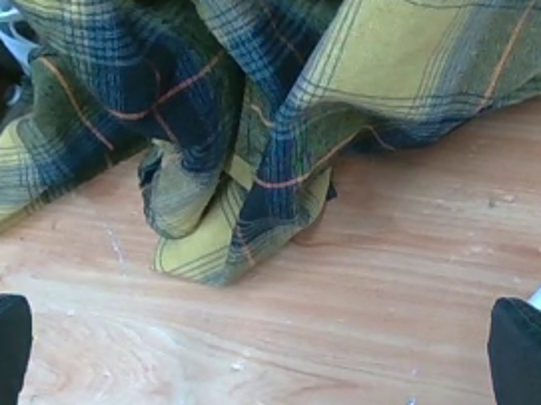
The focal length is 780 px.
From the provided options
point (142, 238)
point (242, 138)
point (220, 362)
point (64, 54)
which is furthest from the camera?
point (142, 238)

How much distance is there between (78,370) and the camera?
0.358m

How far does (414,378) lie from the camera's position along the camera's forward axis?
32.6 centimetres

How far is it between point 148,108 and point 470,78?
0.116m

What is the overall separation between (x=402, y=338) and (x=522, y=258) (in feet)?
0.209

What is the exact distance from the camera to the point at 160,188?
1.088 ft

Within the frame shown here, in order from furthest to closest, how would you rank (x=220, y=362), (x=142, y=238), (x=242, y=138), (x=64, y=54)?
(x=142, y=238) > (x=220, y=362) > (x=242, y=138) > (x=64, y=54)

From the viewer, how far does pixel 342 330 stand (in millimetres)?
341

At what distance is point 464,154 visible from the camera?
364 millimetres

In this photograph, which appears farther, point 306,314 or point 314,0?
point 306,314

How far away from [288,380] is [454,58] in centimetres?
15.5

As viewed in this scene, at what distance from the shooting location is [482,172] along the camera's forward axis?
1.176 ft

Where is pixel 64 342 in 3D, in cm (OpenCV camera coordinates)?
(-9.6, 6.6, 36.5)

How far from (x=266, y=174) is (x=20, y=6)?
10.4 cm

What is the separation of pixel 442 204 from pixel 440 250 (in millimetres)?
23

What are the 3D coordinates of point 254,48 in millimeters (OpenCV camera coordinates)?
(-6, -56, 284)

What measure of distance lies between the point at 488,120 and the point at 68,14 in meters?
0.207

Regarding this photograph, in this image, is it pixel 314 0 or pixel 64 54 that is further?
pixel 314 0

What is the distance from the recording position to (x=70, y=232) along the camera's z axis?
0.390m

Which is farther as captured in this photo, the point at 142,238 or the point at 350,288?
the point at 142,238

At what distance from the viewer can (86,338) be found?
0.364 meters

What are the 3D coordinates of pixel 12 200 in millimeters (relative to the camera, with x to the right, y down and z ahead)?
(-126, -1, 383)

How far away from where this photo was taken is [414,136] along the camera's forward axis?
30.0cm
